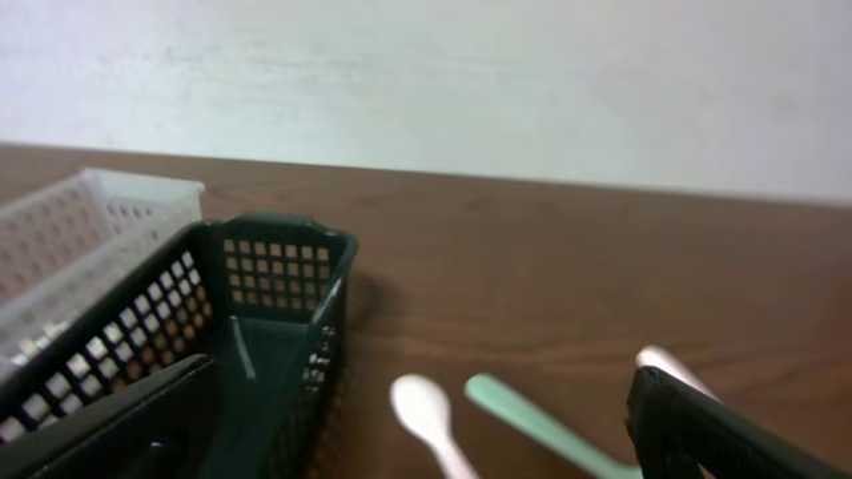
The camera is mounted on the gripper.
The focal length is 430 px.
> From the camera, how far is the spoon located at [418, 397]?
29.1 centimeters.
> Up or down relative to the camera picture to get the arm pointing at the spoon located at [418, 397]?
Down.
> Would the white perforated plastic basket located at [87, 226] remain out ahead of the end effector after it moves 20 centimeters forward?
Yes.
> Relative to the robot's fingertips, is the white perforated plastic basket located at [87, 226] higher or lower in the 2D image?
Higher.
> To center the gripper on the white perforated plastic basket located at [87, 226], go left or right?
Left.
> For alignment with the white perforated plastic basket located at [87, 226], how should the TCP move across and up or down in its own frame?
Left 29.5 centimeters; down 7.6 centimeters.
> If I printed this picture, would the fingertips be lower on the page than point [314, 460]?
No.
